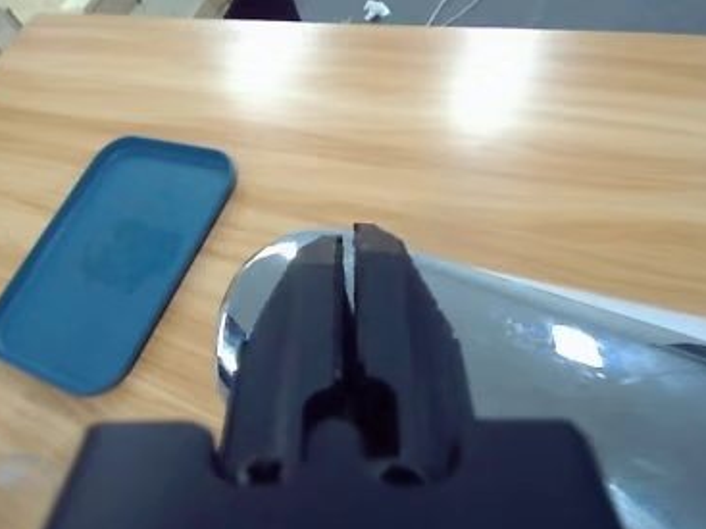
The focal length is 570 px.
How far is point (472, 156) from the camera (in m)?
0.423
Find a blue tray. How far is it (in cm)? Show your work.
Position in the image: (72, 320)
Opposite edges: (38, 378), (173, 143)
Size in the image = sqrt((173 - 38)**2 + (378 - 143)**2) = 271 px
True size ~ 23.4 cm
Distance = focal length * true size / size in the image = 570 * 23.4 / 271 = 49.2 cm
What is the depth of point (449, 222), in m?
0.404
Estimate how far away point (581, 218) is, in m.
0.373
